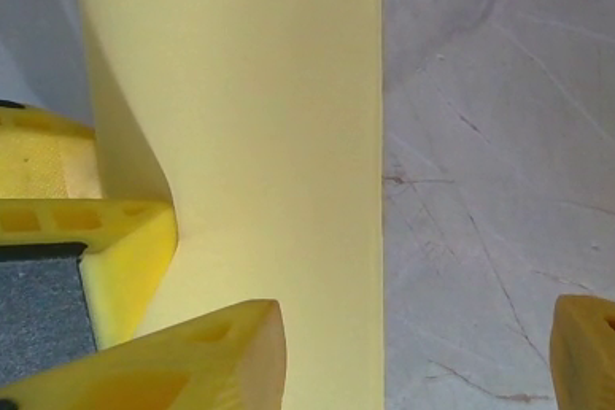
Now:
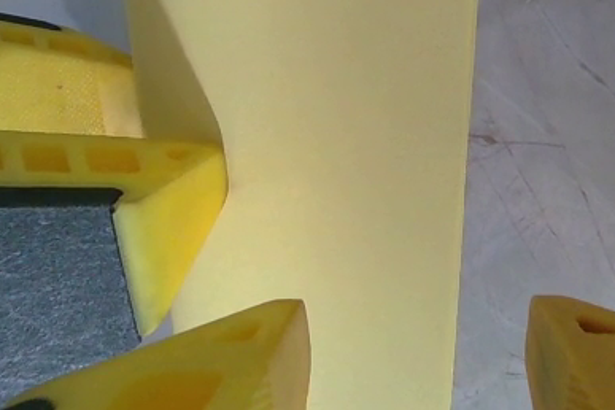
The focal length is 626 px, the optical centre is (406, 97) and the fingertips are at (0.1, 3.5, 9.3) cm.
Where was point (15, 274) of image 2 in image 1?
out of view
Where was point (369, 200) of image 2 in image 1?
[304, 239]
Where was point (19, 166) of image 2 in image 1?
out of view
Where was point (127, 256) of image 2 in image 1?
[92, 299]
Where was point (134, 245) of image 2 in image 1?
[97, 289]
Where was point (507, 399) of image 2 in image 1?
[429, 401]
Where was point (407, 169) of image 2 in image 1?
[335, 210]
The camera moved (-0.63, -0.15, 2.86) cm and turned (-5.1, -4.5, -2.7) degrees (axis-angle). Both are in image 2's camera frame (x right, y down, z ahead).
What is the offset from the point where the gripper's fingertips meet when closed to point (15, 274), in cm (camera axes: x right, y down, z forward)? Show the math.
Match in image 1: out of view, so can't triangulate
Depth by eye ≈ 10.5 cm
Right of the camera = (x − centre x) × depth / focal length = (15 − 406) × 10.5 / 626 = -6.6 cm
Down from the camera = (y − centre y) × depth / focal length = (274 − 97) × 10.5 / 626 = 3.0 cm
From the fingertips = (right, down, depth) − fingertips = (-6.6, 3.0, 10.5) − (0.1, 3.5, 9.3) = (-6.7, -0.5, 1.2) cm
Is that point where the fingertips would close? no
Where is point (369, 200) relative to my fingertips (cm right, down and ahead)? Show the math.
Match in image 1: (304, 239)
Lens distortion: small
Without the rotation = (304, 239) rotated by (5.1, 4.5, 2.7) degrees = (350, 177)
Parallax in y = 177 − 200 = -23 px
Pixels from centre = 177 − 97 = 80 px
Depth = (focal length × move down − pixels from centre × move ahead) / parallax = (626 × (-0.15) − 80 × 2.86) / (-23) = (-93.9 − 228.8) / (-23) = -322.7 / (-23) = 14.0 cm
Right of the camera = (x − centre x) × depth / focal length = (369 − 406) × 14.0 / 626 = -0.8 cm
Down from the camera = (y − centre y) × depth / focal length = (200 − 97) × 14.0 / 626 = 2.3 cm
From the fingertips = (right, down, depth) − fingertips = (-0.8, 2.3, 14.0) − (0.1, 3.5, 9.3) = (-0.9, -1.2, 4.7) cm
Is that point where the fingertips would close? no
